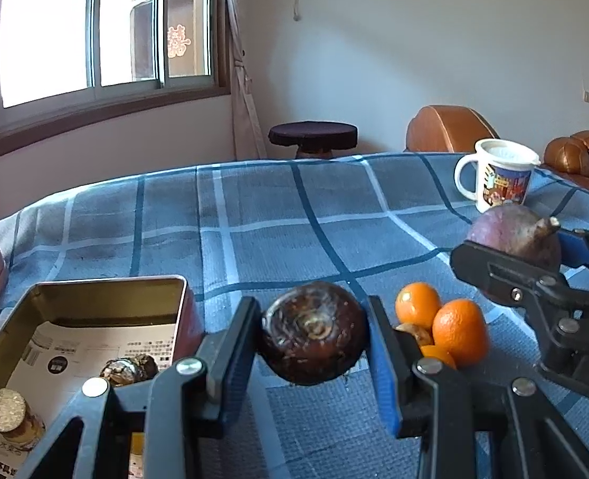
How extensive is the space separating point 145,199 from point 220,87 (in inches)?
79.15

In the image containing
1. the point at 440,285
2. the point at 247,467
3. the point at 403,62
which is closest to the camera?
the point at 247,467

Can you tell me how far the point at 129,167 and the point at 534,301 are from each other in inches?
63.01

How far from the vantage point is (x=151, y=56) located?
1.49 meters

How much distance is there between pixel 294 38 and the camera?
2169 mm

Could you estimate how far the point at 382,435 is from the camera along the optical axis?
152mm

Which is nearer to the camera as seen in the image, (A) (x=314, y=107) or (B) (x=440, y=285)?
(B) (x=440, y=285)

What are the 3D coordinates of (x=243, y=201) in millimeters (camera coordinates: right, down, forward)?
(-62, -46, 385)

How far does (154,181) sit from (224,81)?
2.08 m

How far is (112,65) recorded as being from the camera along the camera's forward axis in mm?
1229

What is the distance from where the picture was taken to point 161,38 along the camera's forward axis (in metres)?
1.44

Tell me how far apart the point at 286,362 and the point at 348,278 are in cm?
20.5

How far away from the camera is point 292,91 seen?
2380 millimetres

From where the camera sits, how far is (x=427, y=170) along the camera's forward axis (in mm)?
450

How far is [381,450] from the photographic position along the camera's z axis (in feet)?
0.47

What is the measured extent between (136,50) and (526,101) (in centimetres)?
274.0

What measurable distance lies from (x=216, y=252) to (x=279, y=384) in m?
0.17

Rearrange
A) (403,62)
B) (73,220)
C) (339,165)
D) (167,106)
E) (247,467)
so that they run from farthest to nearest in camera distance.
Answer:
(403,62) → (167,106) → (339,165) → (73,220) → (247,467)

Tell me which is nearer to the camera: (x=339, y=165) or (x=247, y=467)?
(x=247, y=467)

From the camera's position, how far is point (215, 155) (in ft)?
7.10

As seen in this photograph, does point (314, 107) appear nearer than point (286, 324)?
No

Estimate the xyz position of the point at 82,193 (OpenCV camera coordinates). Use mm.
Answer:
(-286, -58, 362)

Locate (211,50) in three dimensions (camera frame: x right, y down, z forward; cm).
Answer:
(-60.5, -132.3, 194.6)
